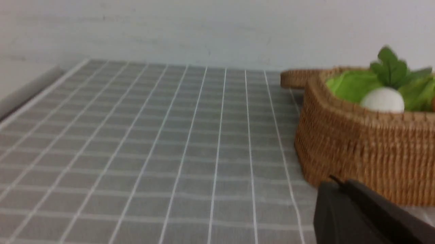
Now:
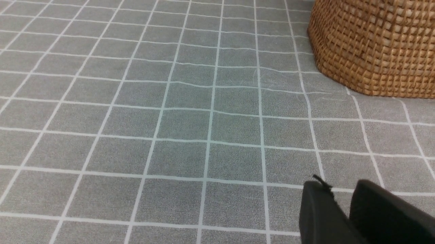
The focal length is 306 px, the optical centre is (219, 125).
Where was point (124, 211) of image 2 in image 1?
out of view
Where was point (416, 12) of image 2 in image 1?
[379, 143]
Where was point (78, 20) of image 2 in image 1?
[97, 133]
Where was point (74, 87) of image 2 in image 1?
[90, 199]
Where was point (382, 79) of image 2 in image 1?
hidden
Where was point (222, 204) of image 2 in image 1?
out of view
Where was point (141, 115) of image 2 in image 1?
[147, 227]
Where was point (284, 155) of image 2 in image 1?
out of view
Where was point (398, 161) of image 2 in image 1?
out of view
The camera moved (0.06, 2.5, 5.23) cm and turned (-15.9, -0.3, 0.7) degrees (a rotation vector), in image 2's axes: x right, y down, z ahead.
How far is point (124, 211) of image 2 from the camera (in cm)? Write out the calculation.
Match in image 1: out of view, so can't triangulate
Depth by eye ≈ 21.9 cm
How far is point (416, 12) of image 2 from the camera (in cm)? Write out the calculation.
Match in image 1: (379, 143)
Lens distortion: small
Corrected for the turn = (379, 143) rotated by (15.9, 0.3, -0.7) degrees = (385, 55)
Shift in y = 55 - 12 = 43 px
Pixels from centre = 55 - 125 = -70 px
Depth = (focal length * move down - pixels from centre * move ahead) / shift = (306 * 2.5 - (-70) * 5.23) / 43 = (765 - (-366.1)) / 43 = 1131.1 / 43 = 26.3 cm
